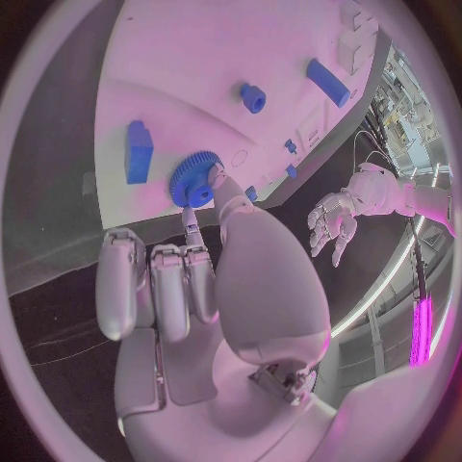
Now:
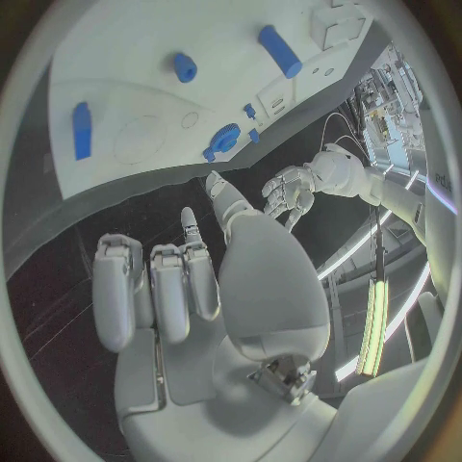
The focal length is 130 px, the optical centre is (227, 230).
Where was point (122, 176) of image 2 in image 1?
[168, 214]
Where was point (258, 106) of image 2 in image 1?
[297, 140]
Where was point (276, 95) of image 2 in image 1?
[313, 127]
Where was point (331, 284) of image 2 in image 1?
[371, 318]
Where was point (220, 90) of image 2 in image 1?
[271, 126]
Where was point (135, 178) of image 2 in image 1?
[180, 217]
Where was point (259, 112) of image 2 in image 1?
[298, 146]
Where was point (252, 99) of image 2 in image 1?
[292, 134]
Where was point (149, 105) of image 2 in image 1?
[205, 138]
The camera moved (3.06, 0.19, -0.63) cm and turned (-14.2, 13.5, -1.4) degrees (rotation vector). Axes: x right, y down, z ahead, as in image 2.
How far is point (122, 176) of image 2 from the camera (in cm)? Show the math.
Match in image 1: (168, 214)
Lens distortion: too large to triangulate
Depth ≈ 13.8 cm
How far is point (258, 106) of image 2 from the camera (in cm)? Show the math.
Match in image 1: (297, 140)
Lens distortion: too large to triangulate
Depth ≈ 18.7 cm
